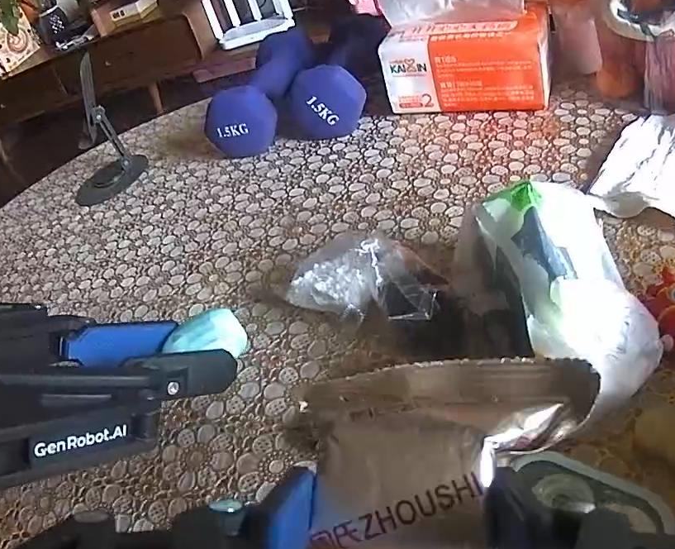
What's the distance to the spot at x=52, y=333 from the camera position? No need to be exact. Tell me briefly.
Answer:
It's about 9 inches away.
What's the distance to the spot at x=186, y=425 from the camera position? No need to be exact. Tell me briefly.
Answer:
It's about 13 inches away.
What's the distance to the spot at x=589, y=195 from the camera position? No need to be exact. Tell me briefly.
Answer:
It's about 15 inches away.
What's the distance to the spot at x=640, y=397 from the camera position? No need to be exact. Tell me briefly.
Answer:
It's about 10 inches away.
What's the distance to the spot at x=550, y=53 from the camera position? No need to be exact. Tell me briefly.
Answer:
It's about 18 inches away.
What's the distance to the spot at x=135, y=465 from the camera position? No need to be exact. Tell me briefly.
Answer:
It's about 13 inches away.
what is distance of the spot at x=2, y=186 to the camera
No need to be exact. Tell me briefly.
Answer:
I'd estimate 84 inches.
